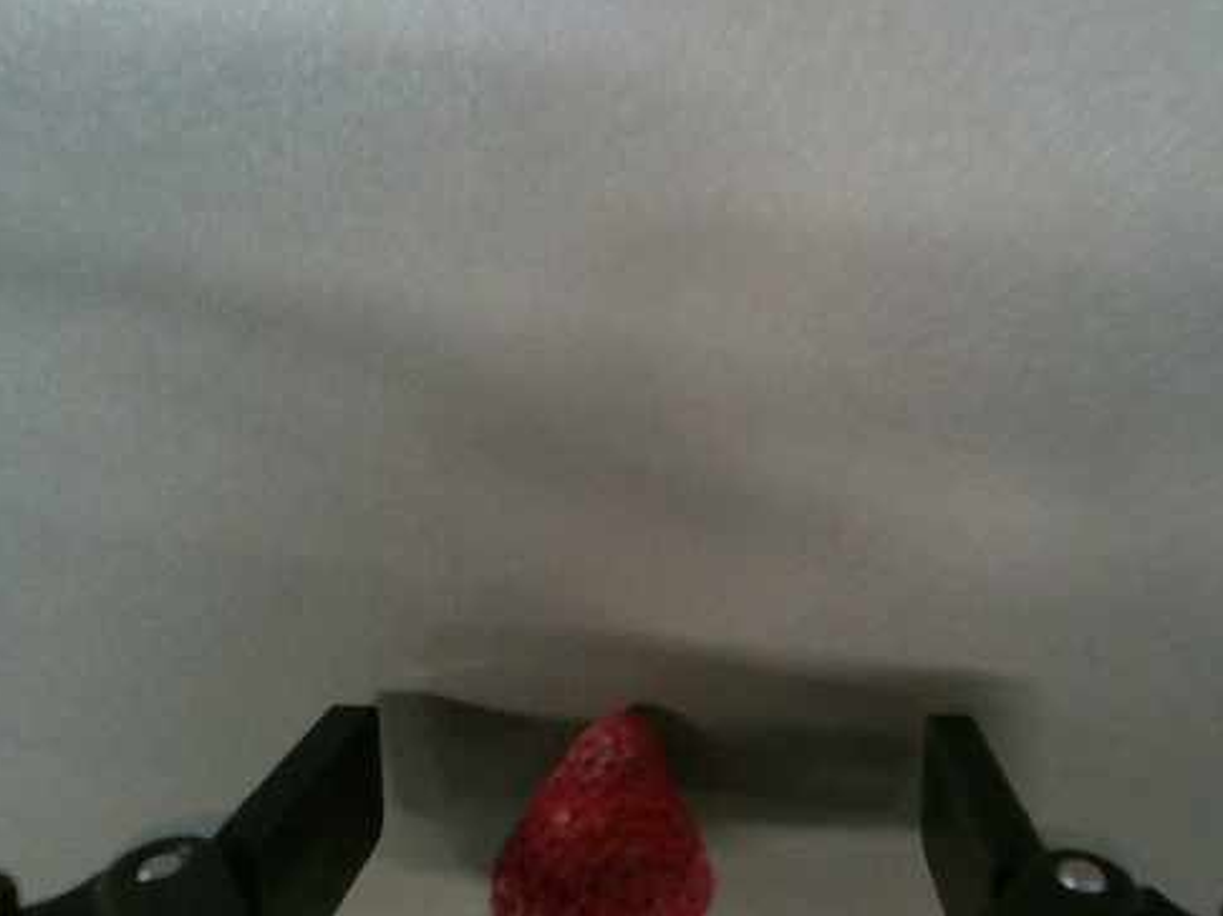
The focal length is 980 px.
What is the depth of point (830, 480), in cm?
13.6
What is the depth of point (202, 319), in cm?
13.4
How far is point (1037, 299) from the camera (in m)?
0.128
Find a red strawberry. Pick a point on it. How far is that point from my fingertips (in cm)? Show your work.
Where the fingertips would meet: pixel (652, 774), depth ≈ 16.4 cm
Red strawberry: pixel (601, 874), depth ≈ 13.1 cm
Ahead = object depth - fingertip depth = 13.1 - 16.4 = -3.3 cm
Right of the fingertips ≈ -0.5 cm
Down from the fingertips ≈ 0.1 cm
Straight-line distance = sqrt(ahead^2 + right^2 + down^2) = sqrt((-3.3)^2 + (-0.5)^2 + 0.1^2) = 3.3 cm
